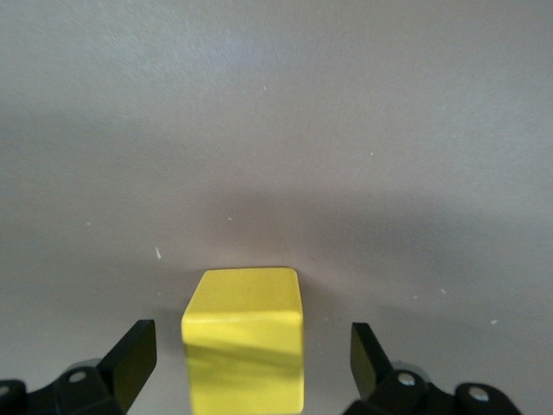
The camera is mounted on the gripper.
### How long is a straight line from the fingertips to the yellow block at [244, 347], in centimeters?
3.5

